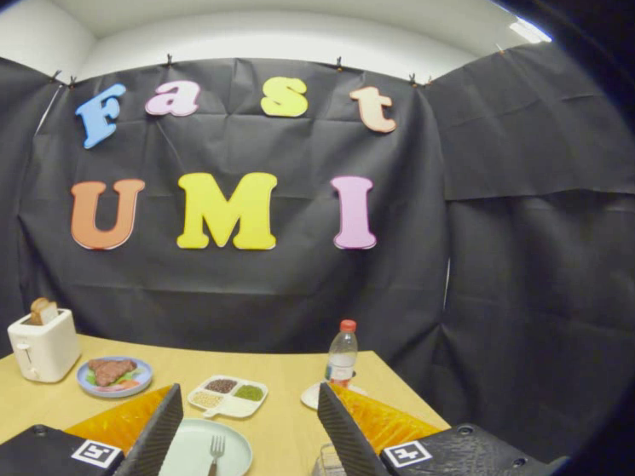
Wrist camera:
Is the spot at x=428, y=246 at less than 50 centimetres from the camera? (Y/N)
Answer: N
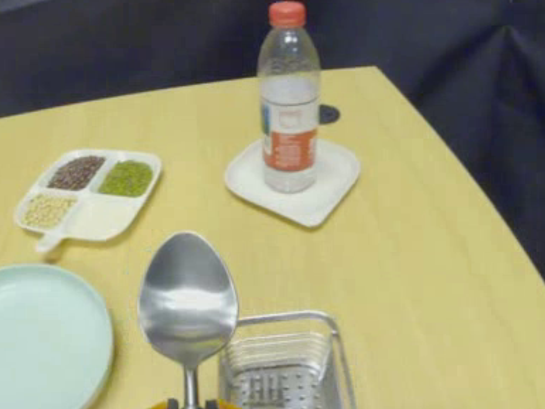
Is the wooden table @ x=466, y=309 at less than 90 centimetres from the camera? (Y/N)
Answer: Y
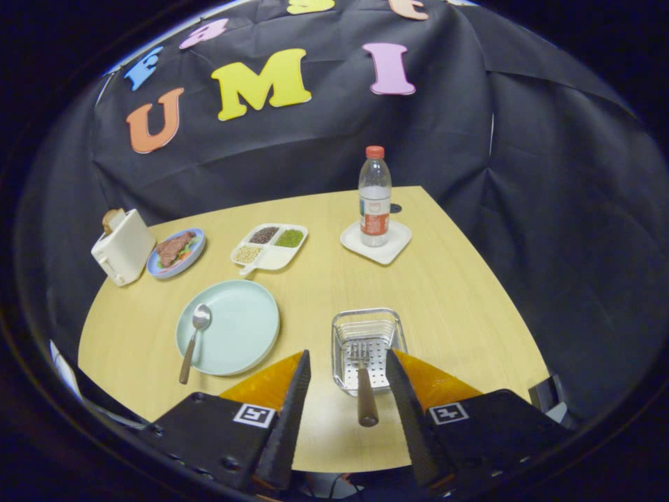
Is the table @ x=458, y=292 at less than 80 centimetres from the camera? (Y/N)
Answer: Y
